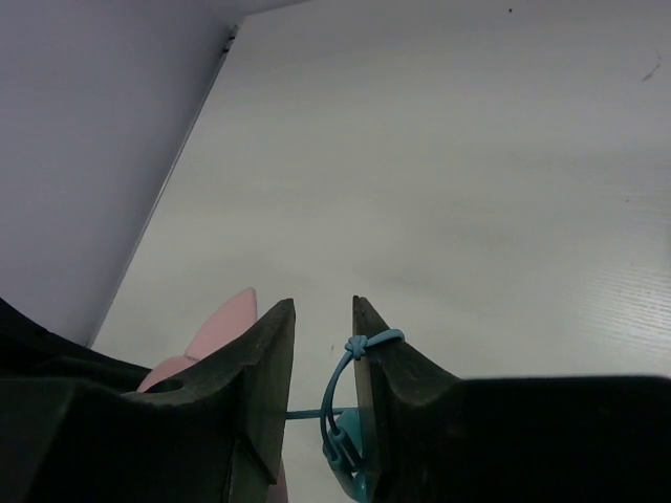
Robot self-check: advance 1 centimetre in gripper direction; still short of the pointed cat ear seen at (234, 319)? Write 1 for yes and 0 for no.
1
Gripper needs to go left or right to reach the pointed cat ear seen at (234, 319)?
Left
